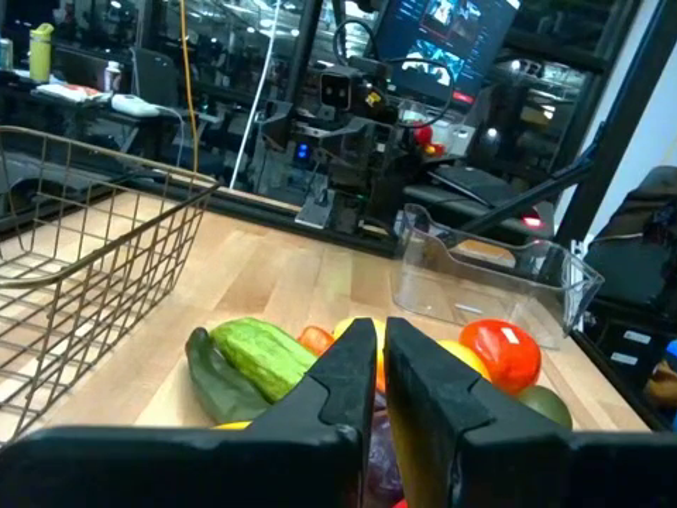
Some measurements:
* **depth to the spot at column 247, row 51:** 3.17 m
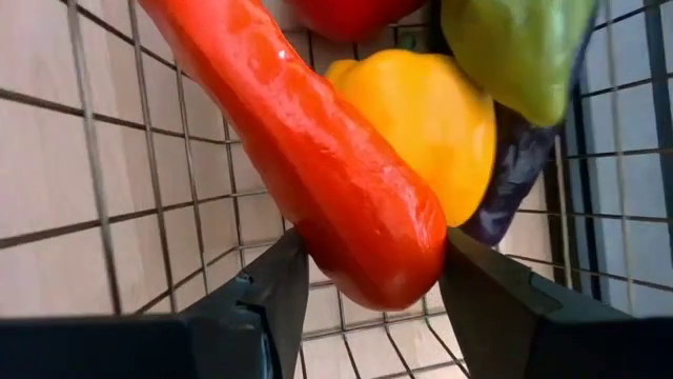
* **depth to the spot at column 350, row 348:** 0.19 m
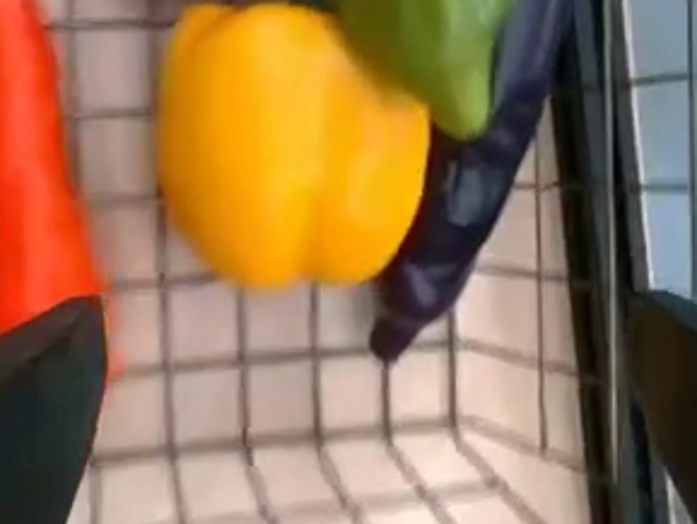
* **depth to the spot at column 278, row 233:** 0.20 m
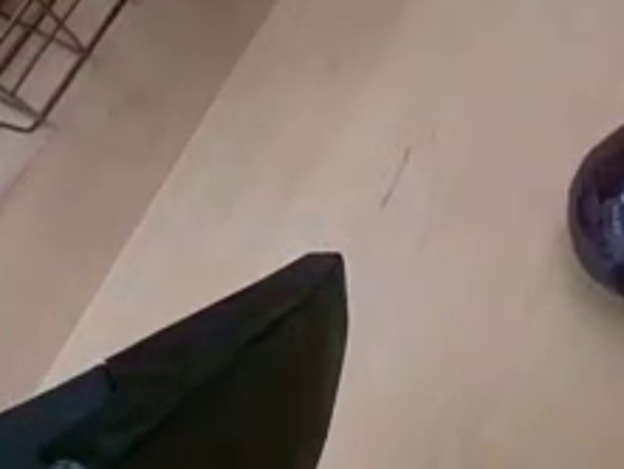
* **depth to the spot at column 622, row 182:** 0.28 m
